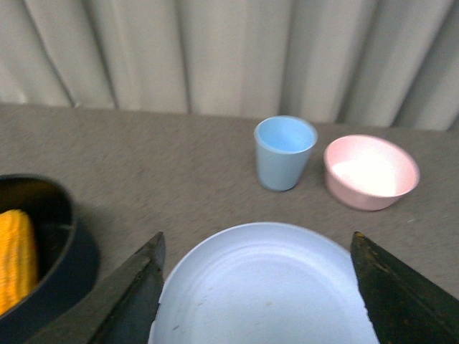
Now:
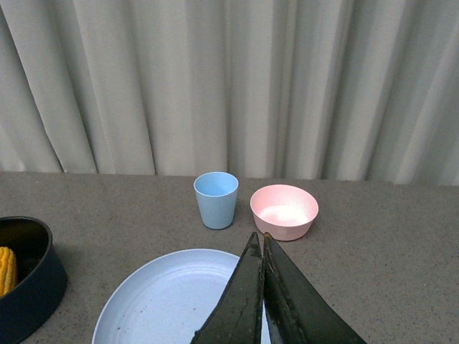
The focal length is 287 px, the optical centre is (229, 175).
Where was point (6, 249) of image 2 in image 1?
[17, 213]
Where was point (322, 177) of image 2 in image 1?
[395, 122]
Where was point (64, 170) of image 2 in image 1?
[76, 105]
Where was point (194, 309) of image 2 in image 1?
[269, 303]
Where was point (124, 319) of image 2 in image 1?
[181, 315]
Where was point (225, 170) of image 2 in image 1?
[276, 111]
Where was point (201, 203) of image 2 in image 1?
[264, 159]
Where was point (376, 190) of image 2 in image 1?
out of view
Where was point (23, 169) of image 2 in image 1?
[24, 101]
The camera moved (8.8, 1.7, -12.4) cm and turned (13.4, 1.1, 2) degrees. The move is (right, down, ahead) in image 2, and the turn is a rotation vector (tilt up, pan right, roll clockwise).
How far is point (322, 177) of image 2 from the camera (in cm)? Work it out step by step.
Same point in image 1: (395, 122)
Lens distortion: small
Without the rotation = (395, 122) rotated by (-13.4, -1.1, -2) degrees = (384, 184)
Disparity in x = 384 - 322 = 62 px
Pixels from centre = 384 - 229 = 155 px
Depth = (focal length * move right - pixels from centre * move ahead) / disparity = (287 * 8.8 - 155 * (-12.4)) / 62 = (2525.6 - (-1922)) / 62 = 4447.6 / 62 = 71.7 cm
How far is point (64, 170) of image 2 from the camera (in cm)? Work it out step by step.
Same point in image 1: (76, 105)
Lens distortion: small
Without the rotation = (76, 105) rotated by (-13.4, -1.1, -2) degrees = (72, 178)
Disparity in x = 72 - 64 = 8 px, too small to triangulate
Depth: about 70.3 cm
